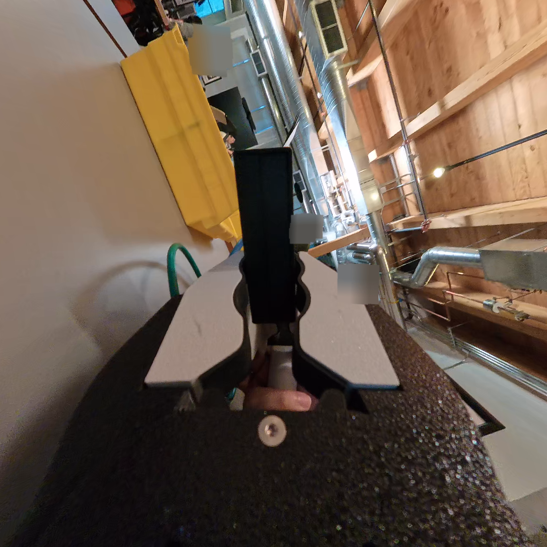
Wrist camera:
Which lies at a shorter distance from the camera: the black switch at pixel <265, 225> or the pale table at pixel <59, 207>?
It looks like the black switch is nearer.

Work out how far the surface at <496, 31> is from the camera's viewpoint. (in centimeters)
About 203.7 cm.

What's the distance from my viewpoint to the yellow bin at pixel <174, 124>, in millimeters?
Approximately 347 mm.

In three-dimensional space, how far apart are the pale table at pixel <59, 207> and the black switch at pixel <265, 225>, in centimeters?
Best guess: 12.0 cm.

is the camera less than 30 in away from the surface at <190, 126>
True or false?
True

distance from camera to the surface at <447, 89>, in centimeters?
Roughly 262.6 cm.

